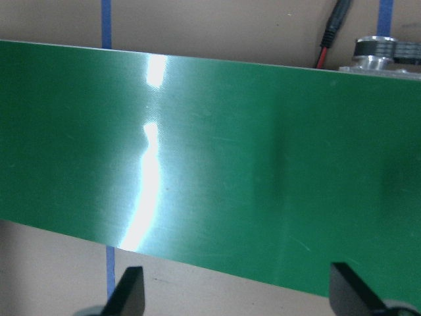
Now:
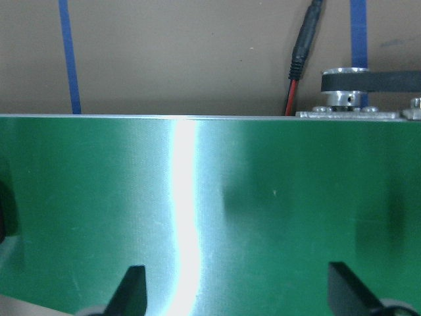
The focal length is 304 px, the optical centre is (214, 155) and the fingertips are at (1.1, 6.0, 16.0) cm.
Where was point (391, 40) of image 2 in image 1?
[411, 23]
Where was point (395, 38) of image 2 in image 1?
[414, 21]
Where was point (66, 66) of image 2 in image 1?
[101, 9]
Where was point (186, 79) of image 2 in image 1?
[224, 36]
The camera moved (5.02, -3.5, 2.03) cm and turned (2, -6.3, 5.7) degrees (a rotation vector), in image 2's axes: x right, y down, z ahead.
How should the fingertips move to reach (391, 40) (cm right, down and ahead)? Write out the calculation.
In image 1: (411, 23)
Lens distortion: small
With the camera's turn undone = (411, 23) rotated by (-2, 6.3, -5.7) degrees = (443, 4)
Disparity in x = 443 - 391 = 52 px
Pixels from centre = 443 - 214 = 229 px
Depth = (focal length * move right - pixels from centre * move ahead) / disparity = (304 * 5.02 - 229 * 2.03) / 52 = (1526.08 - 464.87) / 52 = 1061.21 / 52 = 20.4 cm
Right of the camera = (x - centre x) * depth / focal length = (391 - 214) * 20.4 / 304 = 11.9 cm
Down from the camera = (y - centre y) * depth / focal length = (40 - 155) * 20.4 / 304 = -7.7 cm
From the fingertips = (right, down, depth) - fingertips = (11.9, -7.7, 20.4) - (1.1, 6.0, 16.0) = (10.8, -13.7, 4.4) cm
Between the fingers? no
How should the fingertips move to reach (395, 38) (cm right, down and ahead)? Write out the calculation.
In image 1: (414, 21)
Lens distortion: small
With the camera's turn undone = (414, 21) rotated by (-2, 6.3, -5.7) degrees = (447, 1)
Disparity in x = 447 - 395 = 52 px
Pixels from centre = 447 - 214 = 233 px
Depth = (focal length * move right - pixels from centre * move ahead) / disparity = (304 * 5.02 - 233 * 2.03) / 52 = (1526.08 - 472.99) / 52 = 1053.09 / 52 = 20.3 cm
Right of the camera = (x - centre x) * depth / focal length = (395 - 214) * 20.3 / 304 = 12.1 cm
Down from the camera = (y - centre y) * depth / focal length = (38 - 155) * 20.3 / 304 = -7.8 cm
From the fingertips = (right, down, depth) - fingertips = (12.1, -7.8, 20.3) - (1.1, 6.0, 16.0) = (11.0, -13.8, 4.3) cm
Between the fingers? no
